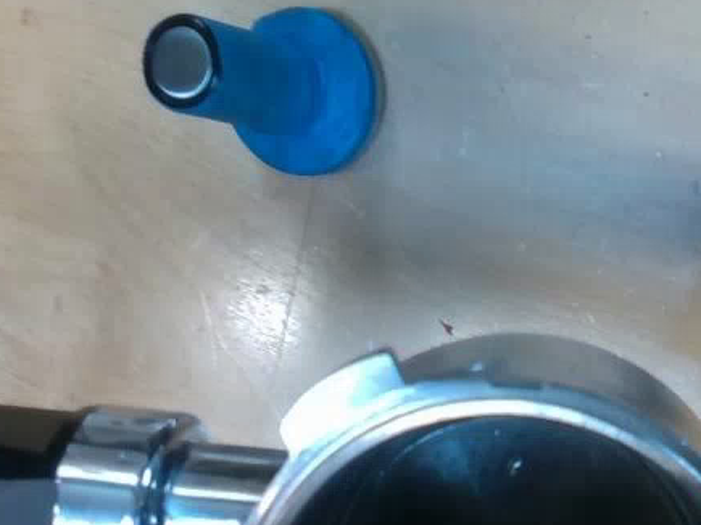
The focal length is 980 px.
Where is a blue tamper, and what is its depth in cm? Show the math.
Pixel: (281, 84)
Endpoints: (262, 16), (262, 161)
Size in pixels = 161 - 16 = 145 px
True size: about 4.4 cm
Depth = focal length * true size / size in pixels = 980 * 4.4 / 145 = 29.7 cm
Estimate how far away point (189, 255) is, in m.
0.34
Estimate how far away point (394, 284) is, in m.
0.32
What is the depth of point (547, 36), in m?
0.29
